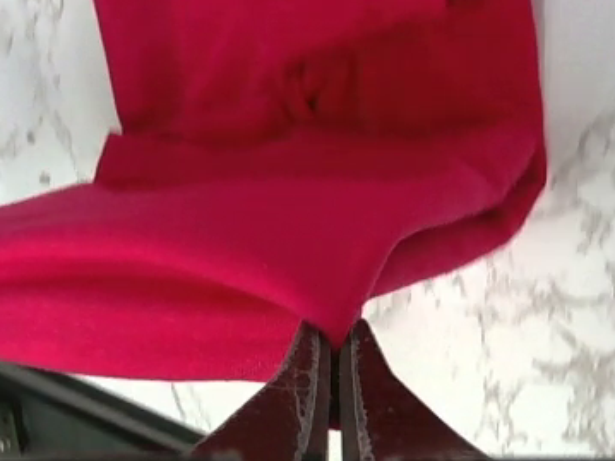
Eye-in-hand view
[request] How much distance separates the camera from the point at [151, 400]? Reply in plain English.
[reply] Along the camera's viewing axis, the point at [151, 400] is 16.6 inches out.
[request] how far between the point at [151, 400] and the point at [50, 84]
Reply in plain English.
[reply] Measured in 3D, the distance from the point at [151, 400] to the point at [50, 84] is 7.7 inches.
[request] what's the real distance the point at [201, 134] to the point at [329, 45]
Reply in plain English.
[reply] The point at [201, 134] and the point at [329, 45] are 3.1 inches apart.
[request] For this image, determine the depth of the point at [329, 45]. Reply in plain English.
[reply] From the lens, the point at [329, 45] is about 10.4 inches away.
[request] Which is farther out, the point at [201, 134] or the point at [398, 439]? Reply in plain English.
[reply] When the point at [201, 134] and the point at [398, 439] are compared by camera distance, the farther is the point at [201, 134].
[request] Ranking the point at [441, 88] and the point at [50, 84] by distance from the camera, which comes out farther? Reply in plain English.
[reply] Of the point at [441, 88] and the point at [50, 84], the more distant from the viewpoint is the point at [50, 84].
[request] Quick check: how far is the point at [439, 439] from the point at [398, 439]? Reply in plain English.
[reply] The 3D distance between the point at [439, 439] and the point at [398, 439] comes to 0.2 inches.
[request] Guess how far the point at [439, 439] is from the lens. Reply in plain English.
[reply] The point at [439, 439] lies at roughly 3.2 inches from the camera.
